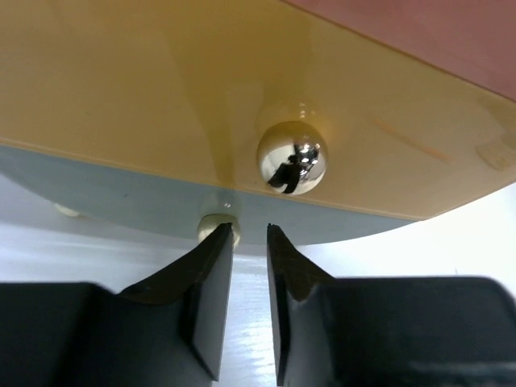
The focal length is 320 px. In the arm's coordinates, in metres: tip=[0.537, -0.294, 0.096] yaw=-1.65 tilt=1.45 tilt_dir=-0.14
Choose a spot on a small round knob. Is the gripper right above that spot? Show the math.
Small round knob: at (293, 153)
Where the gripper would land: (246, 233)
Error right in the picture ≈ -0.012 m (measured in the arm's xy plane; from this camera angle, the point appears right of the landing spot)
Error up in the picture ≈ -0.005 m (measured in the arm's xy plane; from this camera angle, the point appears above the landing spot)
Picture right, in the arm's axes = (cos(yaw), sin(yaw)) = (cos(-1.65), sin(-1.65)) = (-0.079, -0.997)
Picture up, in the arm's axes = (-sin(yaw), cos(yaw)) = (0.997, -0.079)
Move = error right × picture right + error up × picture up = -0.012 × (-0.079, -0.997) + (-0.005) × (0.997, -0.079) = (-0.004, 0.012) m
Goal = tip + move = (0.537, -0.294) + (-0.004, 0.012) = (0.533, -0.282) m
Length of the move = √((-0.004)² + 0.012²) = 0.013 m
Lined up (within 0.02 m)? 0.013 < 0.02, so yes
